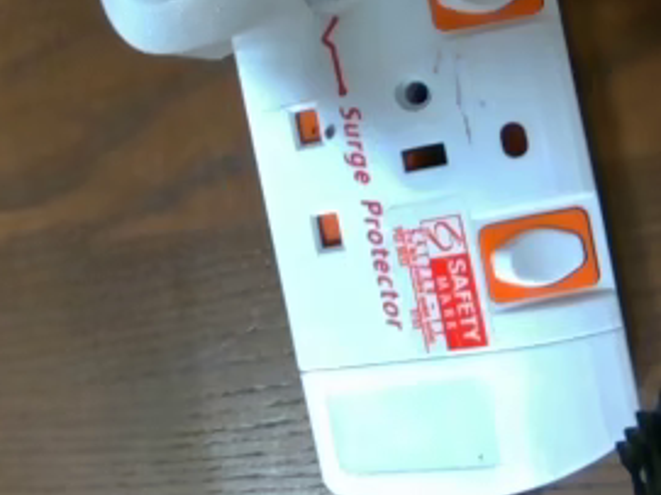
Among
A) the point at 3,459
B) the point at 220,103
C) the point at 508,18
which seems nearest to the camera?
the point at 508,18

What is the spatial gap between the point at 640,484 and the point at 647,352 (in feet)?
0.277

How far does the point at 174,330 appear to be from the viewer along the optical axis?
0.690 ft

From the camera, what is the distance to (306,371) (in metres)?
0.173

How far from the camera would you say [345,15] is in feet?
0.524

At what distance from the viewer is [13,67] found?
21.2 cm

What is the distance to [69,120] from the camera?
0.688 feet

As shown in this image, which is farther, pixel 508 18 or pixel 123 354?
pixel 123 354

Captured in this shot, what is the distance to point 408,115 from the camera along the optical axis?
0.161 metres

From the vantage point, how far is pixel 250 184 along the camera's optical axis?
200 millimetres

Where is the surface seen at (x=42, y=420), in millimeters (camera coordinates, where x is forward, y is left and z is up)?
(224, 84, -51)

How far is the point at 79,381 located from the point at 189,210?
60 mm

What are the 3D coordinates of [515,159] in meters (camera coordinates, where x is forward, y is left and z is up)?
(0.159, -0.035, 0.017)

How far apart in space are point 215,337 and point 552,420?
0.280 ft

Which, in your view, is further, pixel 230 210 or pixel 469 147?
pixel 230 210

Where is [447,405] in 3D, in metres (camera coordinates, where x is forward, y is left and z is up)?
(0.166, -0.023, -0.032)

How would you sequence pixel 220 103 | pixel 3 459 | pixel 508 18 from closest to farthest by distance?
pixel 508 18 → pixel 220 103 → pixel 3 459

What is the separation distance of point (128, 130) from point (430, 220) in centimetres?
8.9

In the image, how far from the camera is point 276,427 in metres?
0.207

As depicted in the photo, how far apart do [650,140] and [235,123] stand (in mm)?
94

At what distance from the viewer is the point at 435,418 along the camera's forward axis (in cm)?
16.7

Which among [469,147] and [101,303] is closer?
[469,147]

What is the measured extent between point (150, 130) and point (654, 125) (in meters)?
0.119
